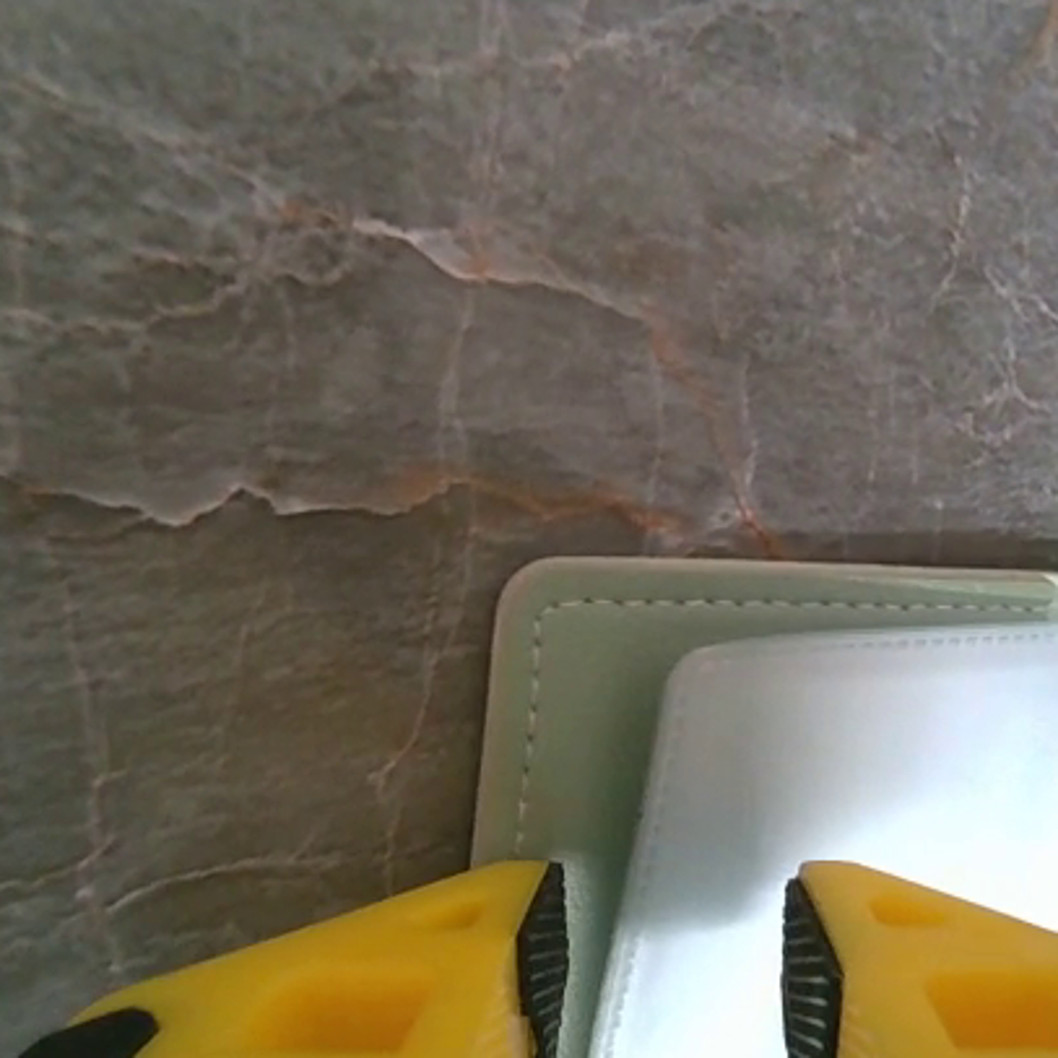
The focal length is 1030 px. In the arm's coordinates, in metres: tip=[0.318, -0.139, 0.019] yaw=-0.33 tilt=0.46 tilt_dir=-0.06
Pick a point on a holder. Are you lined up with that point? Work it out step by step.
Holder: pixel (596, 658)
Spot straight below the gripper: (652, 879)
Offset right in the image ≈ -0.003 m
Offset up in the image ≈ 0.022 m
Image right, in the arm's axes = (cos(yaw), sin(yaw)) = (cos(-0.33), sin(-0.33)) = (0.946, -0.324)
Image up, in the arm's axes = (-sin(yaw), cos(yaw)) = (0.324, 0.946)
Move = offset right · image right + offset up · image up = -0.003 · (0.946, -0.324) + 0.022 · (0.324, 0.946) = (0.004, 0.022) m
Goal = tip + move = (0.318, -0.139) + (0.004, 0.022) = (0.322, -0.117) m
Distance to move = √(0.004² + 0.022²) = 0.022 m
Lined up (within 0.02 m)? 0.022 ≥ 0.02, so no
